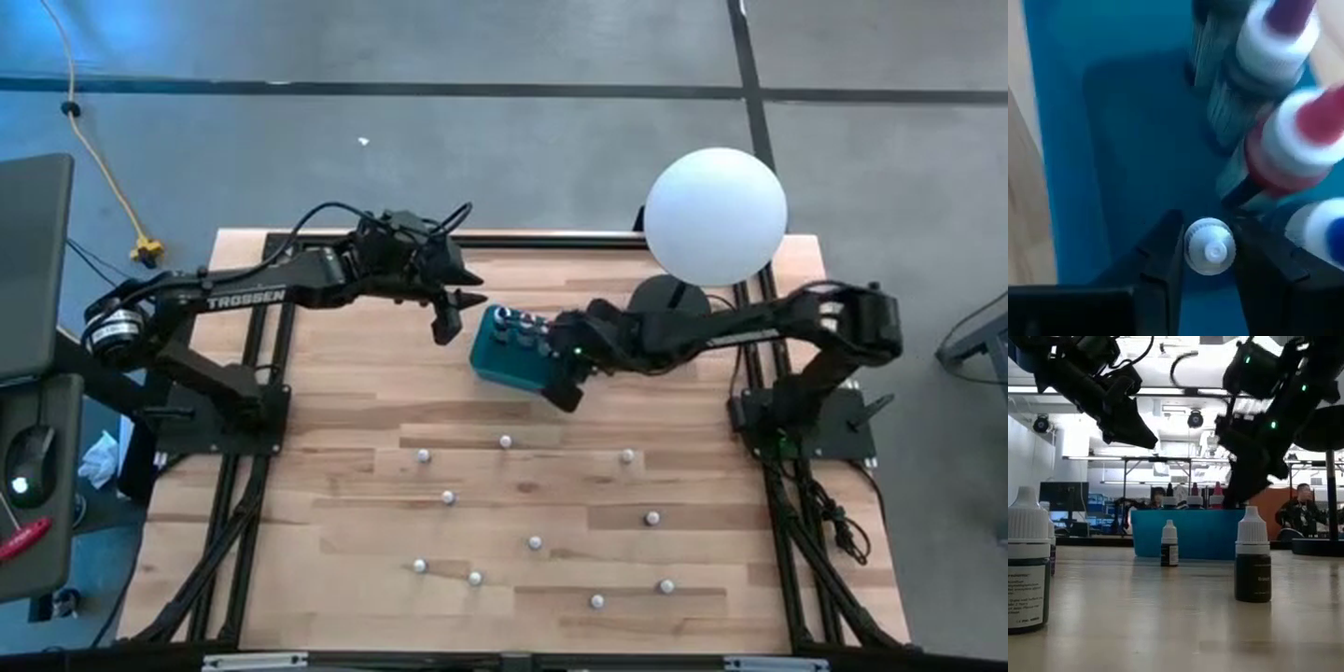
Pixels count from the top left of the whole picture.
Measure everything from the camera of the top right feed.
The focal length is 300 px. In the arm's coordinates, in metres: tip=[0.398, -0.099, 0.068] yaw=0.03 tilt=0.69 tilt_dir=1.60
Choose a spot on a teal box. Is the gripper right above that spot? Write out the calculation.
Teal box: pixel (1118, 140)
Where the gripper would land: (1210, 220)
Error right in the picture: about -0.051 m
Error up in the picture: about 0.062 m
Picture right, in the arm's axes = (cos(yaw), sin(yaw)) = (cos(0.03), sin(0.03)) = (1.000, 0.030)
Picture up, in the arm's axes = (-sin(yaw), cos(yaw)) = (-0.030, 1.000)
Move = error right * picture right + error up * picture up = -0.051 * (1.000, 0.030) + 0.062 * (-0.030, 1.000) = (-0.053, 0.060) m
Target = tip + move = (0.398, -0.099) + (-0.053, 0.060) = (0.345, -0.039) m
Length of the move = sqrt((-0.053)^2 + 0.060^2) = 0.080 m
Lined up (within 0.02 m)? 0.080 >= 0.02, so no
